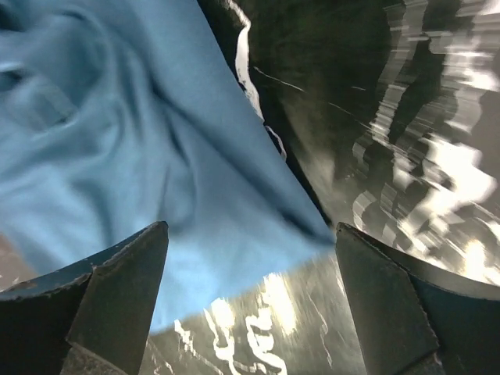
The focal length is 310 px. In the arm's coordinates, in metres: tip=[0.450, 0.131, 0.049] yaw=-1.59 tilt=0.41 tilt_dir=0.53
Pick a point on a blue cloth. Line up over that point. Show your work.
Blue cloth: pixel (130, 129)
Where the gripper would land: (261, 200)
Offset right in the image ~ -0.070 m
Offset up in the image ~ 0.039 m
Image right, in the arm's axes = (cos(yaw), sin(yaw)) = (cos(-1.59), sin(-1.59)) = (-0.019, -1.000)
Image up, in the arm's axes = (-sin(yaw), cos(yaw)) = (1.000, -0.019)
Move = offset right * image right + offset up * image up = -0.070 * (-0.019, -1.000) + 0.039 * (1.000, -0.019) = (0.040, 0.069) m
Goal = tip + move = (0.450, 0.131) + (0.040, 0.069) = (0.490, 0.200) m
Distance to move = sqrt(0.040**2 + 0.069**2) = 0.080 m
Lined up before moving (within 0.02 m)? 0.080 >= 0.02, so no
